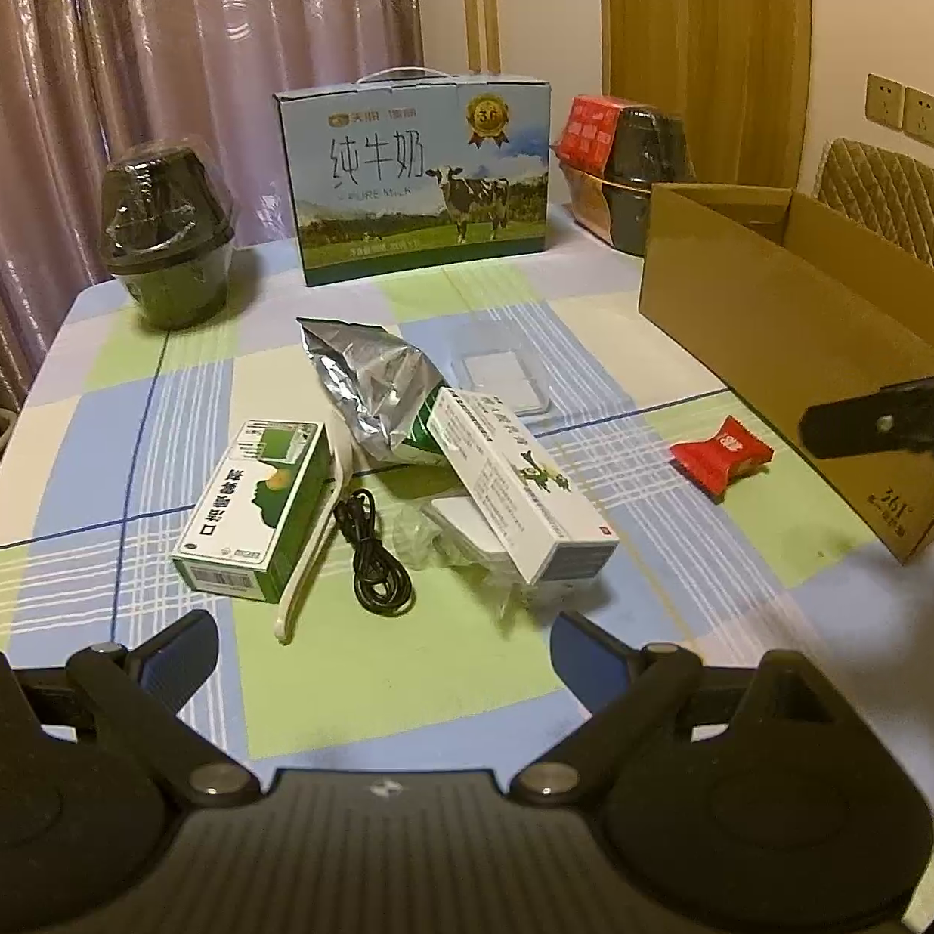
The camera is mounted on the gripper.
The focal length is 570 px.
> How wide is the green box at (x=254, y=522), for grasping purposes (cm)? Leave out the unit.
6.6
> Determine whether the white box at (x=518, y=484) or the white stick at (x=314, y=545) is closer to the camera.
white box
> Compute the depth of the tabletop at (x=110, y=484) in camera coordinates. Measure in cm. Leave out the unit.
36.4
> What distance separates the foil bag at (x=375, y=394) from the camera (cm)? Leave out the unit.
35.5
